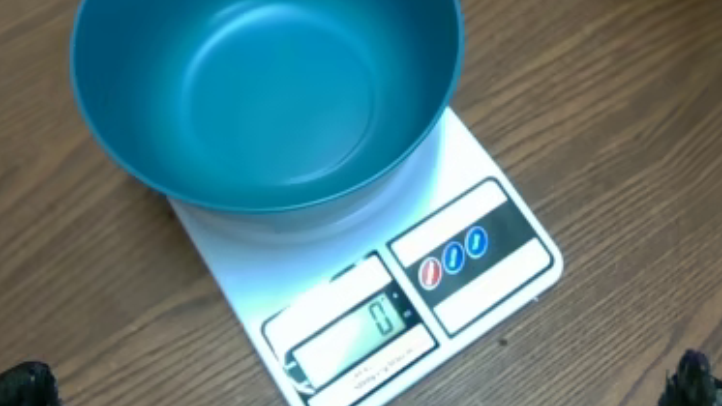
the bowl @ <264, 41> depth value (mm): 337
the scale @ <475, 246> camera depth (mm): 318
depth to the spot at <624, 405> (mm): 307
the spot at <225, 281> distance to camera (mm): 310
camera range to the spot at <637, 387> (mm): 310
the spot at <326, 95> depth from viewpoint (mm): 327
